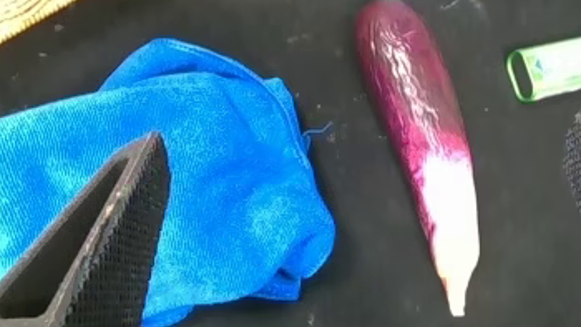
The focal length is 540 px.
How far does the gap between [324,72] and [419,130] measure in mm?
68

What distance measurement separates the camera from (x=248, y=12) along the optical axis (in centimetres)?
31.0

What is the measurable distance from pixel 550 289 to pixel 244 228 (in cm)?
17.9

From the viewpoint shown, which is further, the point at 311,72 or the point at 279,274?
the point at 311,72

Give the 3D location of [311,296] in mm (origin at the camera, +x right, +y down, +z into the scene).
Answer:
(11, 68, 276)

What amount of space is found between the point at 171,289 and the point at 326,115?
128 mm

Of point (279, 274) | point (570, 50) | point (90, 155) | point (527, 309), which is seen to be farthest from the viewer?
point (570, 50)

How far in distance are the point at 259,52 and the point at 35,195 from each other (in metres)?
0.142

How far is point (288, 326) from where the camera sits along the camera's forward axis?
0.271 metres

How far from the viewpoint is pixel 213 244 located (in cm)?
23.1

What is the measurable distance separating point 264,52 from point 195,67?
0.048 m

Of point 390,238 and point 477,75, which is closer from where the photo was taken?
point 390,238

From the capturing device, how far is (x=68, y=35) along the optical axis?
295 mm

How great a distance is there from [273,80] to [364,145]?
0.203 ft

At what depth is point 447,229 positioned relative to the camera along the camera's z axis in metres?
0.270

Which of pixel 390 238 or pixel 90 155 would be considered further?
pixel 390 238

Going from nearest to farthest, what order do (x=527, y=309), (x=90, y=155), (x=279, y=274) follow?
(x=90, y=155), (x=279, y=274), (x=527, y=309)

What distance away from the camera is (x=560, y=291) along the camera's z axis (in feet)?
0.956

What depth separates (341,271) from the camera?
0.921 ft

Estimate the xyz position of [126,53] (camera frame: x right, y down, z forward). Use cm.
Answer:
(-8.8, -5.9, 29.7)

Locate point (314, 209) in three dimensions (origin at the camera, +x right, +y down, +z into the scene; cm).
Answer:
(1.1, 2.1, 24.4)

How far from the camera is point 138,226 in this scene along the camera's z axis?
10.5 centimetres

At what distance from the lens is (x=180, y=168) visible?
0.241 m
